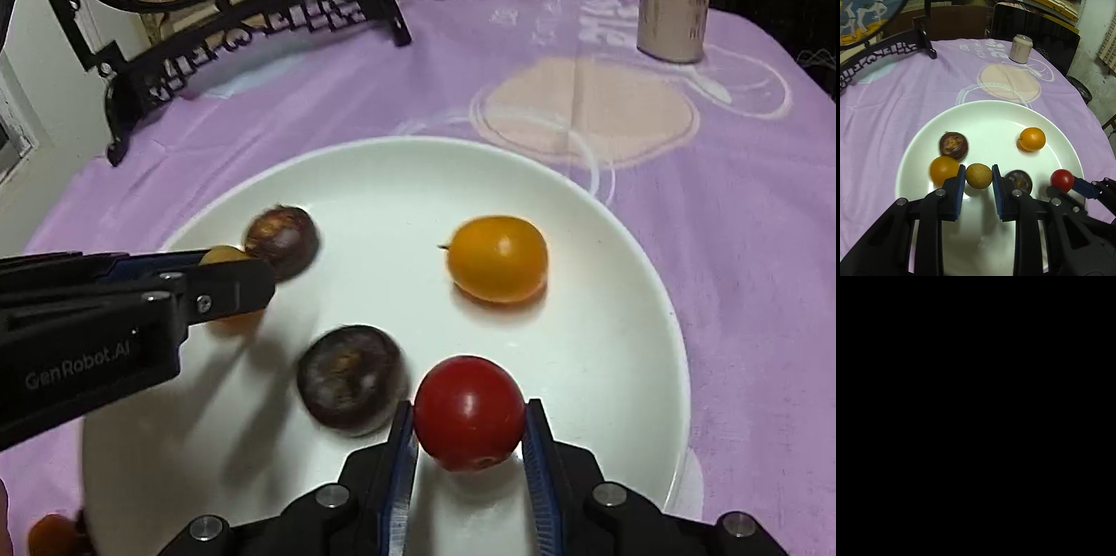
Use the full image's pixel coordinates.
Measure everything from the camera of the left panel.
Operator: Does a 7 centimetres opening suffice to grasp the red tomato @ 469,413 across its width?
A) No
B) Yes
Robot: B) Yes
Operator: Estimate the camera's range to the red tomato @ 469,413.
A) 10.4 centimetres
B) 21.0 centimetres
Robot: A) 10.4 centimetres
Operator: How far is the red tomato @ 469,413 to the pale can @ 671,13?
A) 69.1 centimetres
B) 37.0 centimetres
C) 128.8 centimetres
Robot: B) 37.0 centimetres
